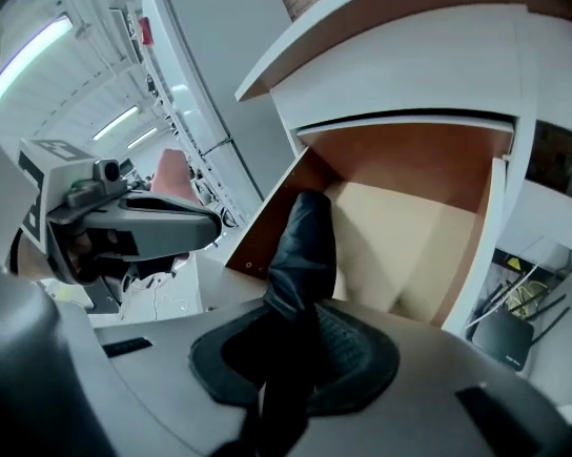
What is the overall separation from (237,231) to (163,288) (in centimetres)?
81.6

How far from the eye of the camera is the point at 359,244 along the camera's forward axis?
0.757ft

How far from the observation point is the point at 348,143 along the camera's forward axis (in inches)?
7.62

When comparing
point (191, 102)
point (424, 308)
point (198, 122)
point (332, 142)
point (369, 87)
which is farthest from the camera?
point (198, 122)

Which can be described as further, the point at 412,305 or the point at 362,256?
the point at 362,256

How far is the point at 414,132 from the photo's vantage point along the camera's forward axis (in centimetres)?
10.9

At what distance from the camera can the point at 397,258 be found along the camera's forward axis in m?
0.184

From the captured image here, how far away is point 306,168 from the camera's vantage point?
11.37 inches

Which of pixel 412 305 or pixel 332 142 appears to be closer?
pixel 412 305

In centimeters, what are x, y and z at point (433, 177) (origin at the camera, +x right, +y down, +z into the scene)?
(17.2, -5.9, 13.6)

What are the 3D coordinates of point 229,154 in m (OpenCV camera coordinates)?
(-0.208, -0.264, 0.530)

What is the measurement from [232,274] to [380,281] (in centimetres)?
23.2

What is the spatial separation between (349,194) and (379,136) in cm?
14.6

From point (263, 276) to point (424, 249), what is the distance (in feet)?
0.904

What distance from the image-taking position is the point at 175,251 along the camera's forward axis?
0.348 feet

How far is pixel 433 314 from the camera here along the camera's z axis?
4.95 inches

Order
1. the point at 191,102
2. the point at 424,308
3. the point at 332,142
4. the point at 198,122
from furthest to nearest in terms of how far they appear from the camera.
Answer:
1. the point at 198,122
2. the point at 191,102
3. the point at 332,142
4. the point at 424,308

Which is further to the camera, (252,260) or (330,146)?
(252,260)

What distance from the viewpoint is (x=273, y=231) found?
295mm

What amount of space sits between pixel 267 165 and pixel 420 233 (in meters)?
0.569

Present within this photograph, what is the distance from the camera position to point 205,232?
0.118 metres

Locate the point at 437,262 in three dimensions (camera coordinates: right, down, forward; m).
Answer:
(0.186, 0.045, 0.146)

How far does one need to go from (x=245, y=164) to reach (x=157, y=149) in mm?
5881
